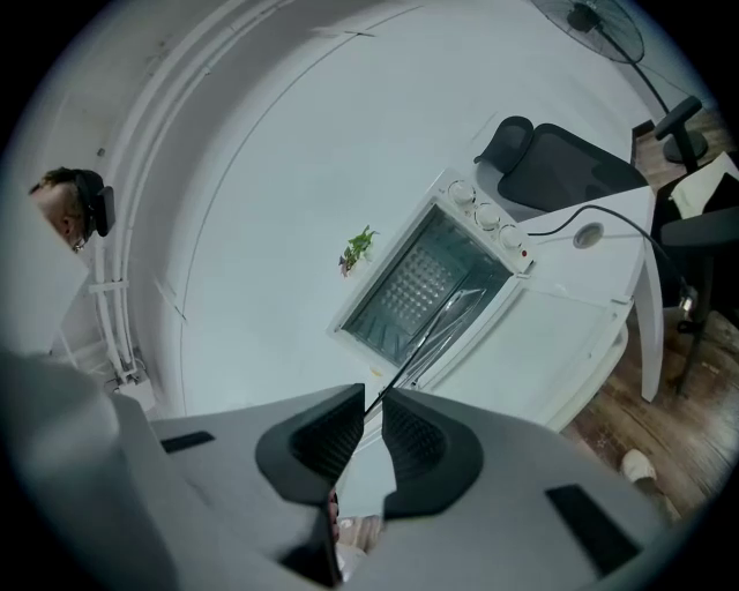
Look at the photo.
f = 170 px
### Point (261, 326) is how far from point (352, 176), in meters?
about 0.89 metres

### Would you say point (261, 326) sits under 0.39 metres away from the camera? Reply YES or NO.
NO

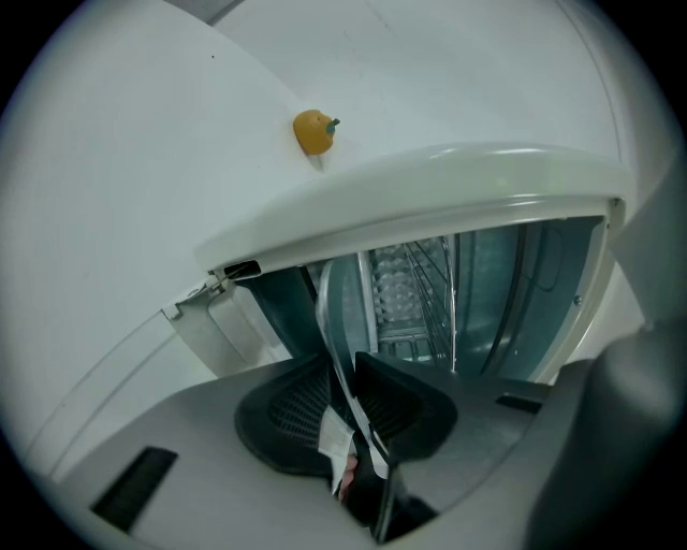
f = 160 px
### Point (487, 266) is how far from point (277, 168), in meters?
about 0.37 metres

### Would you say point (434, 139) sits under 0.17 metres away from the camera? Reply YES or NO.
NO

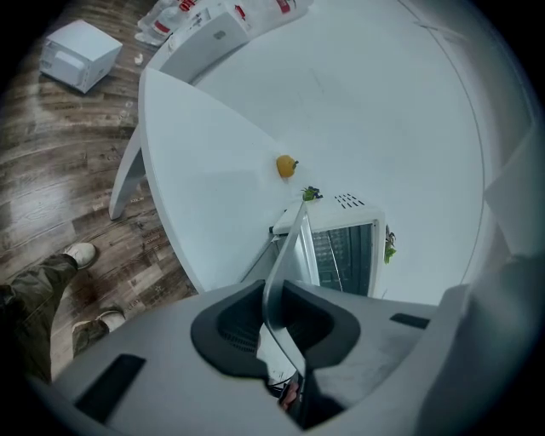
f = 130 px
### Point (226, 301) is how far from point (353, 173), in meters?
about 0.68 metres

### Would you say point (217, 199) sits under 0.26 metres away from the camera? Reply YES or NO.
YES

